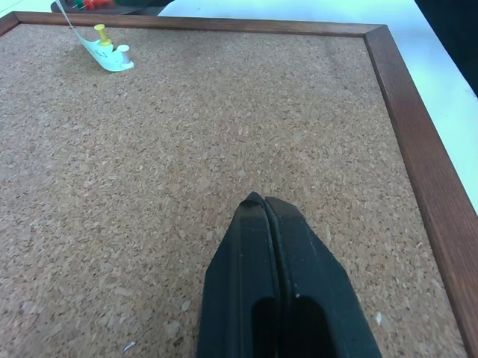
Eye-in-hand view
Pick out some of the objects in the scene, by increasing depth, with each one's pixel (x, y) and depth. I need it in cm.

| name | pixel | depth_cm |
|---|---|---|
| cork board | [119, 192] | 11.6 |
| white push pin | [123, 49] | 17.3 |
| torn light green paper | [110, 60] | 18.0 |
| yellow push pin | [105, 41] | 19.2 |

